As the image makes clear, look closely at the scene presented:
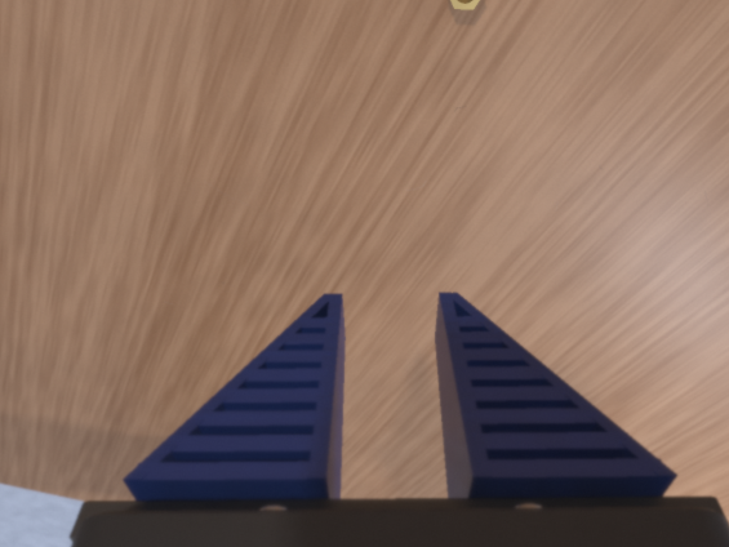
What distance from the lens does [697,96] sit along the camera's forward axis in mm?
181

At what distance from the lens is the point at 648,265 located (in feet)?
0.761

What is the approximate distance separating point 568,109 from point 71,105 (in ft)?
0.554

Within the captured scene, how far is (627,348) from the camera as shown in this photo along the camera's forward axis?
0.883ft

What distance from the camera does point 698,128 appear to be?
0.189 m

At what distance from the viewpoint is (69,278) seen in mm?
247

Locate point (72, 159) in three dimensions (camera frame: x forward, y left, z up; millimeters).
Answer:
(205, 107, 42)

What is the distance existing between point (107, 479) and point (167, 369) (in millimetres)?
140

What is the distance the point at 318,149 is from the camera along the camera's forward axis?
199mm

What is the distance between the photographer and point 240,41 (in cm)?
17.4

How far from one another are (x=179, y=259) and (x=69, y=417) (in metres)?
0.155

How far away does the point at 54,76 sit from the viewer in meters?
0.184

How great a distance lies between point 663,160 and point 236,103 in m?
0.153

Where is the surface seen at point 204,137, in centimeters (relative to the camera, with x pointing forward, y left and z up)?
(19.7, 5.7, 4.8)

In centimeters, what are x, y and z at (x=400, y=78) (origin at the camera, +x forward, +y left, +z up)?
(18.0, -1.2, 6.4)

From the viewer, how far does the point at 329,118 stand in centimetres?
19.1

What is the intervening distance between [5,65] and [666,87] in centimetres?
21.5

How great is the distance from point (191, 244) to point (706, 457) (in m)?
0.325
